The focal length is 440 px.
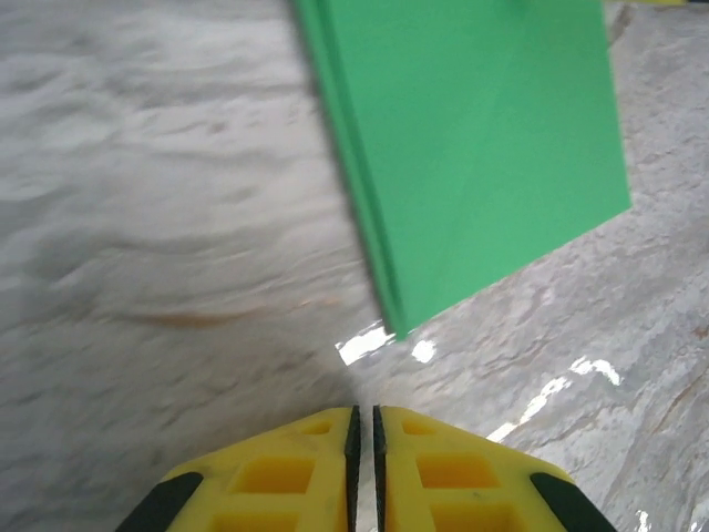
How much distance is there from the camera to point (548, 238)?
11.9 cm

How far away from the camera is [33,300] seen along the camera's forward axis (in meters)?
0.066

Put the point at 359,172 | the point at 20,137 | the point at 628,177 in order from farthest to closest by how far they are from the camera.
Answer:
the point at 628,177 > the point at 359,172 > the point at 20,137

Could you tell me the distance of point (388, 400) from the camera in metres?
0.099

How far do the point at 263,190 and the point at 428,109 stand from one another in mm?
42

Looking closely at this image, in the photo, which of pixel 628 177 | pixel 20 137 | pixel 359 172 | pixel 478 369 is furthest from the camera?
pixel 628 177

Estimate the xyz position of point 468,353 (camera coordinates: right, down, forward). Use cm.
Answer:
(2.7, 2.2, 10.9)

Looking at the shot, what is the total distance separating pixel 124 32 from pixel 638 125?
0.141m

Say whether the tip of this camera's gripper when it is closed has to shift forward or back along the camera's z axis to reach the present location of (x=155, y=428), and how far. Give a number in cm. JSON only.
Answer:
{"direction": "back", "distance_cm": 1.7}

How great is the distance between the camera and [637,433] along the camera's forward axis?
0.149 m

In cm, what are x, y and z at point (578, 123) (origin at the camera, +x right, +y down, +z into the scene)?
(6.1, -4.0, 12.0)

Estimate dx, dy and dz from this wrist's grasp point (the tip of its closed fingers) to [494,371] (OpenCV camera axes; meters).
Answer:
(0.034, -0.007, 0.021)

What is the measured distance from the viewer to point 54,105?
0.065 m

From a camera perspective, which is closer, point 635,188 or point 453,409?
point 453,409

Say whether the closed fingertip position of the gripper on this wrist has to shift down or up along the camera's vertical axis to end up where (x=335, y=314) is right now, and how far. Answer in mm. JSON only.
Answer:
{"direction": "up", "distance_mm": 25}

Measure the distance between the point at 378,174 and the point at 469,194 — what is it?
0.025m

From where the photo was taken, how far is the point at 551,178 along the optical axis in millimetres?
117

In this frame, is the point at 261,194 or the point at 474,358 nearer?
the point at 261,194

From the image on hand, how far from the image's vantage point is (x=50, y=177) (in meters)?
0.066

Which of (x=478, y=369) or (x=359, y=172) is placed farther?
(x=478, y=369)

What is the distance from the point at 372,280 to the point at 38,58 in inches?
2.68

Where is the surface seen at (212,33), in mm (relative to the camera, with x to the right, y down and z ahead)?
(-26, -40, 75)

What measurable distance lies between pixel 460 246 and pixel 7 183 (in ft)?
0.284

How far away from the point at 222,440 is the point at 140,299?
3.1cm

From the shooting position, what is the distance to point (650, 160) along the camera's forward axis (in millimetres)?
139

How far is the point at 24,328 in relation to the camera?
0.217 feet

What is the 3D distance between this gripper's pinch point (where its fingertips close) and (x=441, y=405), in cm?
2.3
